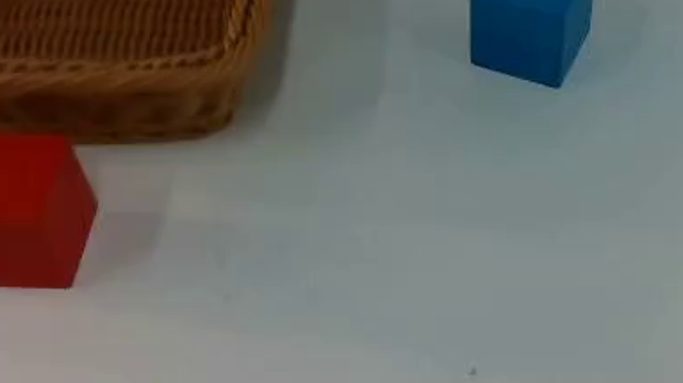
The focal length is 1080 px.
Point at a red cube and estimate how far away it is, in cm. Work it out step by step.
Pixel: (11, 200)
Endpoints: (6, 285), (11, 133)
Apparent size = √((11 - 6)² + (285 - 133)²) = 152 px
Physical size ≈ 6.4 cm
Depth = focal length × physical size / apparent size = 1080 × 6.4 / 152 = 45.5 cm
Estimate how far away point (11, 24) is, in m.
0.560
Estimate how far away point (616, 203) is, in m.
0.504
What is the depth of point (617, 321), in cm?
46.2
